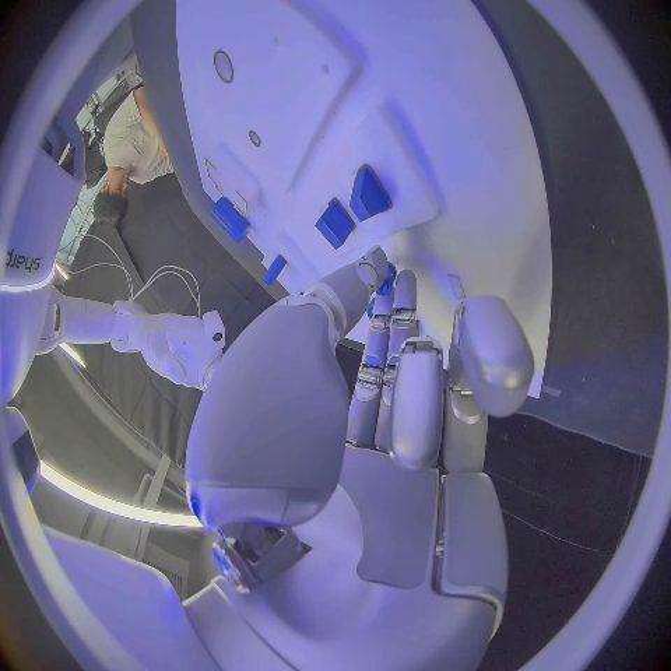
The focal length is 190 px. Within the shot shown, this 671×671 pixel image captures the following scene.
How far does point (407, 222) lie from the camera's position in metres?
0.095

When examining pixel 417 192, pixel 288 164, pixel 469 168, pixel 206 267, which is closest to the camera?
pixel 469 168

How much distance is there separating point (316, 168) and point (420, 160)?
0.067 m

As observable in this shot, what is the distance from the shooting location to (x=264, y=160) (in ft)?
0.413

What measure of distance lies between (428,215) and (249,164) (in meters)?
0.167

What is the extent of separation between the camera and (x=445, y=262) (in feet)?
0.337

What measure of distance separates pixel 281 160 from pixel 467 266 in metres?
0.139

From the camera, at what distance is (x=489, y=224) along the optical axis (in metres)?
0.067

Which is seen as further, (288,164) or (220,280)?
(220,280)

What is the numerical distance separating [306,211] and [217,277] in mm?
1090

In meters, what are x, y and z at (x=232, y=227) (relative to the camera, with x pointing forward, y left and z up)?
(0.245, 0.160, 0.128)

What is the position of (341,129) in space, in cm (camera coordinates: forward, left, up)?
(7.5, -0.2, 8.1)

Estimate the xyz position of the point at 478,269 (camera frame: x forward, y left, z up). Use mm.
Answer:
(89, -80, 29)

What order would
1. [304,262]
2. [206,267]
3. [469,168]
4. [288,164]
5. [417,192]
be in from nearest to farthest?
1. [469,168]
2. [417,192]
3. [288,164]
4. [304,262]
5. [206,267]

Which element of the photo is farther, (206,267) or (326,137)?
(206,267)

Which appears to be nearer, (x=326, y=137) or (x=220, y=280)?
(x=326, y=137)

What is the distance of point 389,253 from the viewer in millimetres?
130

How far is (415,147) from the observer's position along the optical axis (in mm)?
65

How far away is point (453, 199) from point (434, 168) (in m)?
0.015

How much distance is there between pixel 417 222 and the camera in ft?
0.297

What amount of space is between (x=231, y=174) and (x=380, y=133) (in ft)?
0.546

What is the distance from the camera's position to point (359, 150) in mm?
79

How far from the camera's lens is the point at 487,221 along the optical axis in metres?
0.068
